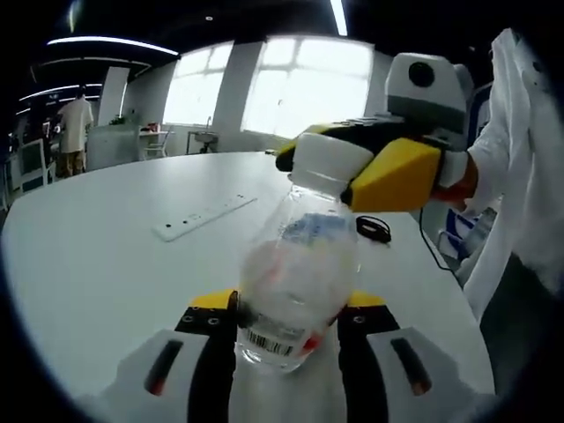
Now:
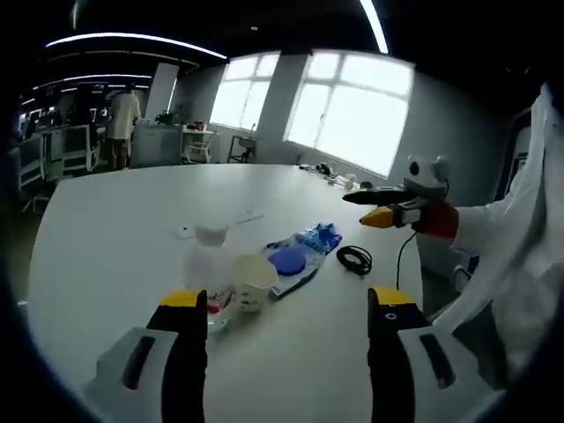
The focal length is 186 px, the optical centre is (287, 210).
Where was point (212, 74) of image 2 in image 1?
[163, 73]
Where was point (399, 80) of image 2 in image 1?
[359, 60]
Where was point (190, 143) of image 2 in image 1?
[146, 145]
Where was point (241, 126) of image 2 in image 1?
[195, 122]
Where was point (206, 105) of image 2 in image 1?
[158, 105]
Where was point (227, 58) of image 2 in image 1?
[178, 54]
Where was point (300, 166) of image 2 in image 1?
[266, 152]
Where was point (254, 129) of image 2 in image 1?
[209, 123]
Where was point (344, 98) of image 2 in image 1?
[302, 81]
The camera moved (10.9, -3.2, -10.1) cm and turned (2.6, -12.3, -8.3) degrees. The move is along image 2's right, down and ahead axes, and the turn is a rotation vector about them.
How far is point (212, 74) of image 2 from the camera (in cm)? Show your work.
Same point in image 1: (163, 73)
Lens distortion: too large to triangulate
Depth by eye: about 370.0 cm
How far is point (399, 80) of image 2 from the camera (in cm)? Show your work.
Same point in image 1: (359, 60)
Lens distortion: too large to triangulate
Depth by eye: about 172.0 cm
